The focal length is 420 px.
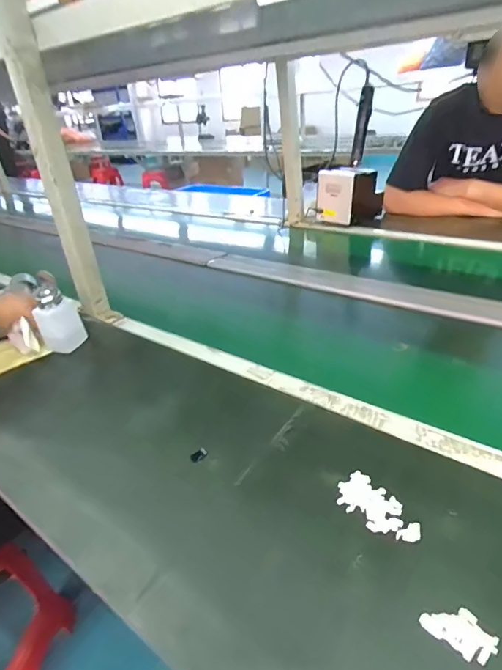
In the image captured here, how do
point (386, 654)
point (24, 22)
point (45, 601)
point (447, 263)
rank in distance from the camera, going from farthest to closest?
1. point (447, 263)
2. point (45, 601)
3. point (24, 22)
4. point (386, 654)

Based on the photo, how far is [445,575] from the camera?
0.34 m

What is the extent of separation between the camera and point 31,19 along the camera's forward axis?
0.55 meters

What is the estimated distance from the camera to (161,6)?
2.046ft

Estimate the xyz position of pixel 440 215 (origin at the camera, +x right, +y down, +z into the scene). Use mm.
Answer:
(589, -371, 1293)

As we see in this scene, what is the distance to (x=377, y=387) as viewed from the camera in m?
1.51

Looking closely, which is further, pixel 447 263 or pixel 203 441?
pixel 447 263

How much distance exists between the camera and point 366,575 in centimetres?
35.2

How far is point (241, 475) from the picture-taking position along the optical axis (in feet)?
1.46

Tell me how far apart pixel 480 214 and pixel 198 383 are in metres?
1.12

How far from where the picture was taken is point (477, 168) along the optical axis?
1.18 meters

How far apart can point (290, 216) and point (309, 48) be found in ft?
1.36

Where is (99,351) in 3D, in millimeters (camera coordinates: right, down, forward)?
(-240, 26, 657)

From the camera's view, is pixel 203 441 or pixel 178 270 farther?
pixel 178 270

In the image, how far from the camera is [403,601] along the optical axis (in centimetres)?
33.0

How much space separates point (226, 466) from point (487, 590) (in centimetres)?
25.4

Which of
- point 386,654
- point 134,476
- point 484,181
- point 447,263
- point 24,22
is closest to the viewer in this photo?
point 386,654

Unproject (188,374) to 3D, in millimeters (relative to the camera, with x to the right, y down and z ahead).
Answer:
(-83, 53, 551)

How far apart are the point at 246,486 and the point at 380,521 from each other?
0.440 ft

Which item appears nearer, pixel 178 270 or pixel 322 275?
pixel 322 275

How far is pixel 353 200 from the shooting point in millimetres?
1144

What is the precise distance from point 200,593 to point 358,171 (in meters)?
1.07

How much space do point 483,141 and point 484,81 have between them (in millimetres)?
189
